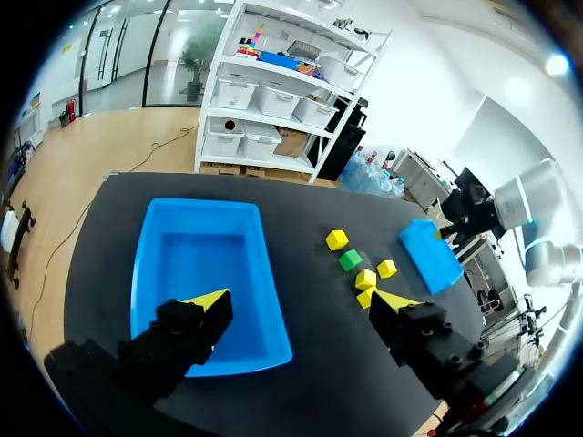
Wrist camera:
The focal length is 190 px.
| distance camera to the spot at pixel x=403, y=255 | 0.491 m |
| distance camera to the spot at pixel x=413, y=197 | 2.799 m |
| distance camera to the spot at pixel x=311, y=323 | 0.272 m |
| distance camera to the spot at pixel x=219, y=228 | 0.298 m |
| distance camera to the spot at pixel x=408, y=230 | 0.506 m |
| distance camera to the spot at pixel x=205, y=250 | 0.278 m |
